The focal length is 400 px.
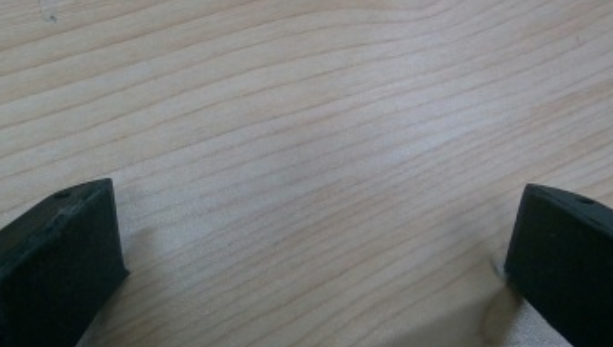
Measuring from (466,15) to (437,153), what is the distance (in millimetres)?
56

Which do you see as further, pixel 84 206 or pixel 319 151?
pixel 319 151

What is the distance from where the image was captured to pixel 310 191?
0.353 ft

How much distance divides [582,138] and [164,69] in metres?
0.127

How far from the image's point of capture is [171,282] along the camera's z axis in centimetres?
9.4

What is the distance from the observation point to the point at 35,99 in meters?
0.113

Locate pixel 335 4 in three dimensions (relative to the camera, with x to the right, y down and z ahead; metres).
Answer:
(0.010, -0.058, 0.137)

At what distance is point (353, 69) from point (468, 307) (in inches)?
2.95

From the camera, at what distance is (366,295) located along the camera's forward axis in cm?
9.7

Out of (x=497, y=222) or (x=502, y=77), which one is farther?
(x=502, y=77)

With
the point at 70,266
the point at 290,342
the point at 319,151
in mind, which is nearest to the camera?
the point at 70,266

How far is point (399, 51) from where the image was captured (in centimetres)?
13.0

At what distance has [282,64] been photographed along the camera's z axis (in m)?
0.125

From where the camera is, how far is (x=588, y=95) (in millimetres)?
128

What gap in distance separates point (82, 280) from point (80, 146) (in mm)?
54

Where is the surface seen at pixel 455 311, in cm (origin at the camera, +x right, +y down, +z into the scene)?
(3.6, 3.3, 9.7)

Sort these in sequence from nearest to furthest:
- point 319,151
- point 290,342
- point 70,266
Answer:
point 70,266
point 290,342
point 319,151

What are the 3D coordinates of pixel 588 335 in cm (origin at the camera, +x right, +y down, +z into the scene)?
(4.9, 2.8, 7.2)

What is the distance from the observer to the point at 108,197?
7.6cm

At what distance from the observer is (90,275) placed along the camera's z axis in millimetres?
70

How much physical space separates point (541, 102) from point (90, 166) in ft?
0.441

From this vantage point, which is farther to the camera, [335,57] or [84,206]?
[335,57]

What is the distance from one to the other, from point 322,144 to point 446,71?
48 mm
